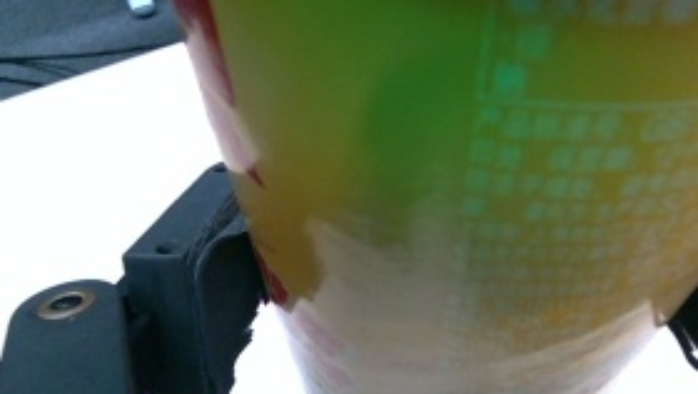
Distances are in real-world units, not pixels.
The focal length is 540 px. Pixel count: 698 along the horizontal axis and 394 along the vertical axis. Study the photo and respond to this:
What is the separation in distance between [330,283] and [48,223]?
39.9 cm

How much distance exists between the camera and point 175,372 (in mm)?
77

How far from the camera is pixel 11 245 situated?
394 millimetres

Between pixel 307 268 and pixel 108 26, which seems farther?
pixel 108 26

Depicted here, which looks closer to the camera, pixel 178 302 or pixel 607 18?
pixel 607 18

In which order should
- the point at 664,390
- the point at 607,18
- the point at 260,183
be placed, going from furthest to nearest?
1. the point at 664,390
2. the point at 260,183
3. the point at 607,18

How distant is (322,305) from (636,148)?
0.135ft

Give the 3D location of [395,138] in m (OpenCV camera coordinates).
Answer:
(0.004, -0.005, 0.043)

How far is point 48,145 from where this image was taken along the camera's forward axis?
454 millimetres

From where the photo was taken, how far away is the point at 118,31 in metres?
1.639

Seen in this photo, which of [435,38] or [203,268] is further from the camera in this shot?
[203,268]

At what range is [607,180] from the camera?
4.3 cm

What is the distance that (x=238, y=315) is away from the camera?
84 millimetres

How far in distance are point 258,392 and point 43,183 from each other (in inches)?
9.52

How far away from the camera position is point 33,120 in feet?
1.560

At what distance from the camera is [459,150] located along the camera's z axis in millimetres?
42

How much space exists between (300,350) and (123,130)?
0.424 m

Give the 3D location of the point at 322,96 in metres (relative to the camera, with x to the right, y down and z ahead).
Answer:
(-0.002, -0.008, 0.043)

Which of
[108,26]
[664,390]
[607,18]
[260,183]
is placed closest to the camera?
[607,18]

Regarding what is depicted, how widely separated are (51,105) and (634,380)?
49.5 cm

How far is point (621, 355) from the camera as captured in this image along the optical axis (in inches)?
2.80

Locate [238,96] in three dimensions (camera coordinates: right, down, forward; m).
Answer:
(-0.010, -0.009, 0.049)

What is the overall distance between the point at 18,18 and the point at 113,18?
0.908 feet
